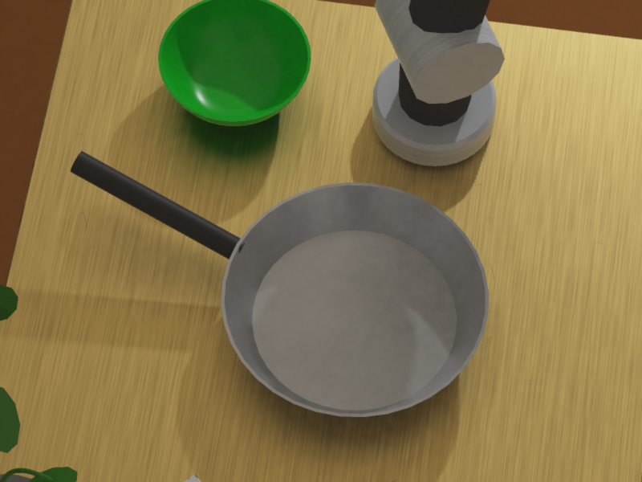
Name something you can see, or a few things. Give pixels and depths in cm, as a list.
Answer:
- bowl [234,60]: 265.1 cm

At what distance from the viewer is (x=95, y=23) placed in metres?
2.677

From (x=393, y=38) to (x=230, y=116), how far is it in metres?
0.207

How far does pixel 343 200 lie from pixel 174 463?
295 millimetres

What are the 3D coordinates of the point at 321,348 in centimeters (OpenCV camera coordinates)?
(0.0, 9.7, 249.5)

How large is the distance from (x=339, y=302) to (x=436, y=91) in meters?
0.211

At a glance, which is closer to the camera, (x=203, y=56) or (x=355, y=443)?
(x=355, y=443)

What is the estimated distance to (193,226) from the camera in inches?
98.58

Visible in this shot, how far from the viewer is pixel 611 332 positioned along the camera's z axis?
8.230ft

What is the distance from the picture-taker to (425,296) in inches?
99.30

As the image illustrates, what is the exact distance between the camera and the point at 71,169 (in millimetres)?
2516

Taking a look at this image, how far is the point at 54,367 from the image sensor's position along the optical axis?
2489 millimetres

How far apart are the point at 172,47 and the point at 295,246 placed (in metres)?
0.234

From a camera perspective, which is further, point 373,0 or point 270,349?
point 373,0

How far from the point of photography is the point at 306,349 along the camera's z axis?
2.495 m

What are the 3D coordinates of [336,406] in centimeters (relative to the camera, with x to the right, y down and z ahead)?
(1.4, 14.7, 246.6)

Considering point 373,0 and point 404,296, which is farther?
point 373,0

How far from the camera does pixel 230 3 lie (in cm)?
263.9
